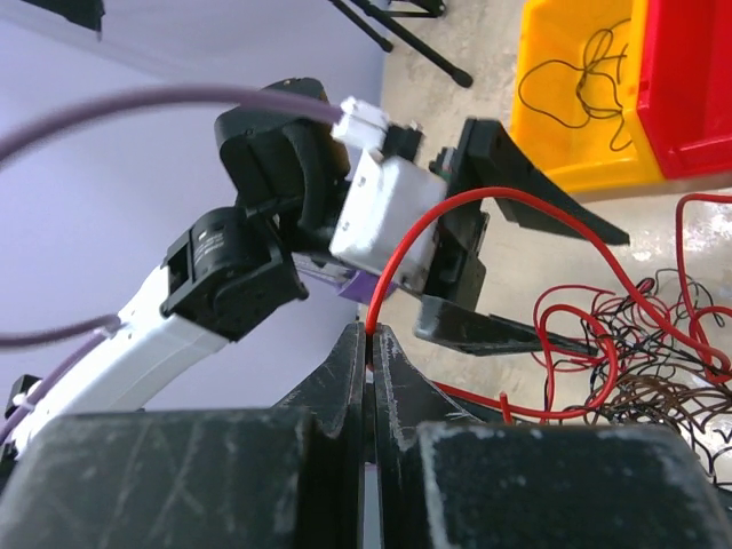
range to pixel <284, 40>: 78 centimetres
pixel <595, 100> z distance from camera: 43 centimetres
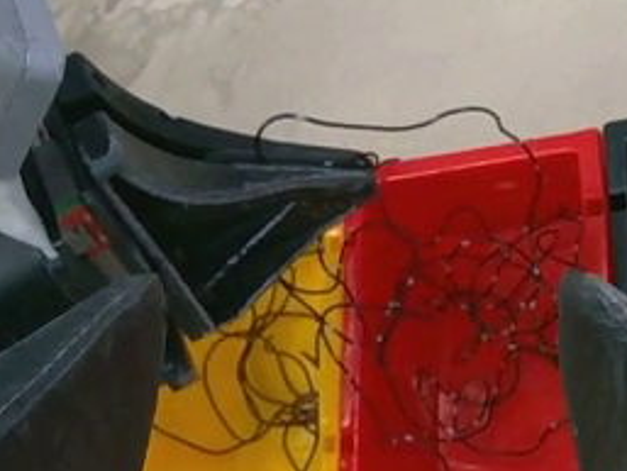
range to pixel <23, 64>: 22 centimetres
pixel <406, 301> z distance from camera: 45 centimetres
